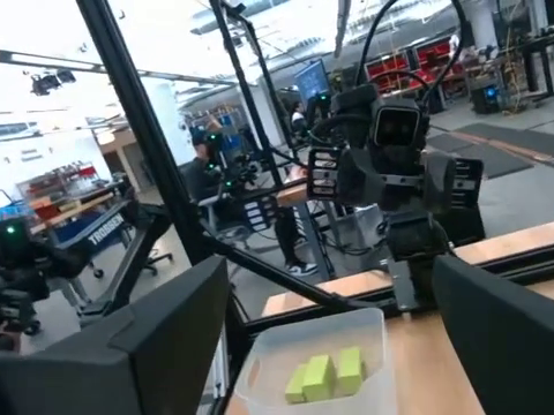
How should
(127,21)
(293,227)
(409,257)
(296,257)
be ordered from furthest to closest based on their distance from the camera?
(127,21), (296,257), (293,227), (409,257)

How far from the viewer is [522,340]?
0.219ft

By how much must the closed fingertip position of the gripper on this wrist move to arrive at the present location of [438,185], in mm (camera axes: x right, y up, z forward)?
(144, 40, 252)

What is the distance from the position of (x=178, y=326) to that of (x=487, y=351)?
6.6 centimetres

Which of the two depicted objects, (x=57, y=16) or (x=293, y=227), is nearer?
(x=293, y=227)

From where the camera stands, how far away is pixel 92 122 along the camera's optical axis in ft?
17.250

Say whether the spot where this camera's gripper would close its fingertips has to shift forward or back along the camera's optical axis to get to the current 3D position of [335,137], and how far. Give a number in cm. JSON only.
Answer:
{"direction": "forward", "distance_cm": 31.0}

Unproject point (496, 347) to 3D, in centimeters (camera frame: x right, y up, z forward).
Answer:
(4.6, -3.0, 7.4)

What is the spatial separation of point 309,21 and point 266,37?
62.1 centimetres

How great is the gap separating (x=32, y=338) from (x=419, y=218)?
4057mm

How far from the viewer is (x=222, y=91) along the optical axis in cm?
519.2

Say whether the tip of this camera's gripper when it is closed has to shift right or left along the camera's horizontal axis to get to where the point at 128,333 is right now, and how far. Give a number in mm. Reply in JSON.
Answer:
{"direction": "left", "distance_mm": 42}

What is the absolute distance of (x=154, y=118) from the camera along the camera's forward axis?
610 mm

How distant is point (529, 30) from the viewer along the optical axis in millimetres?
5107

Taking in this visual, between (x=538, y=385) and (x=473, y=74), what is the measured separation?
21.990ft

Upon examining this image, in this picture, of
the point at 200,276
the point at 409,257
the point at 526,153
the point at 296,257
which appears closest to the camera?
the point at 200,276

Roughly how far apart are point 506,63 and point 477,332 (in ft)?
22.011

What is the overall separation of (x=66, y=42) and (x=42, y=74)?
2.295ft

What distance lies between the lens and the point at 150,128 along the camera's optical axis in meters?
0.605

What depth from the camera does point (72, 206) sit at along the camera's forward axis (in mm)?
3926

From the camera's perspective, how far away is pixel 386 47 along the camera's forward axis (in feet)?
16.289

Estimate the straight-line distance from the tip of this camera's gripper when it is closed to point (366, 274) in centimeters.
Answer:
70.1

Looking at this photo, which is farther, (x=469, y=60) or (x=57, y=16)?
(x=469, y=60)

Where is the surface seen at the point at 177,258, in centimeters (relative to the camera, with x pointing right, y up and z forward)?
(-106.7, -55.1, 406.2)

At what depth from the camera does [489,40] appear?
5.263 m

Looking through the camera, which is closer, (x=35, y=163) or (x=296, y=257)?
(x=296, y=257)

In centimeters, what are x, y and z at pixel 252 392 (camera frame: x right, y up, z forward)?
(-3.2, -24.8, 49.7)
